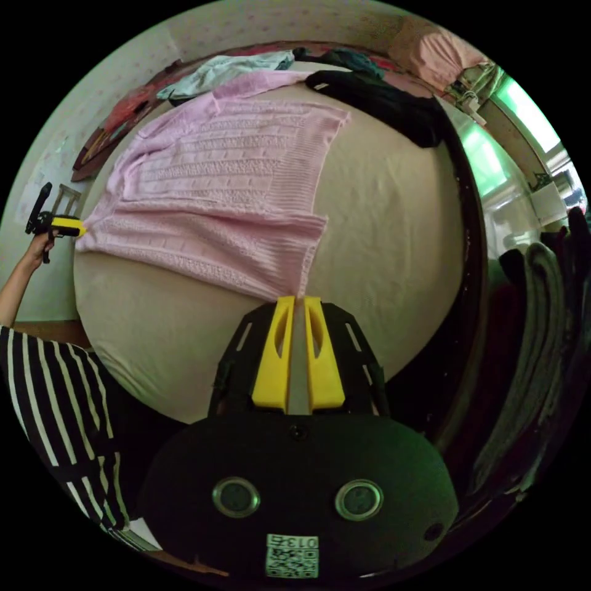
[request] What's the distance between the spot at pixel column 283, row 167 and the spot at pixel column 211, row 334, in centimeters?
[reply] 21.1
[request] What's the depth to the spot at pixel column 152, row 277, in centimeters?
[reply] 17.9
[request] Report the depth value at the spot at pixel column 353, row 269. Report lengths in centimeters.
[reply] 16.8
[request] what is distance of the spot at pixel column 211, row 334 to the camera
Report lengths in centimeters.
[reply] 17.4
[request] How far back from the lens is the spot at pixel column 341, row 262, in centimeters?
[reply] 16.9
[request] distance camera the spot at pixel column 283, row 167
Report lengths in centimeters.
[reply] 17.0
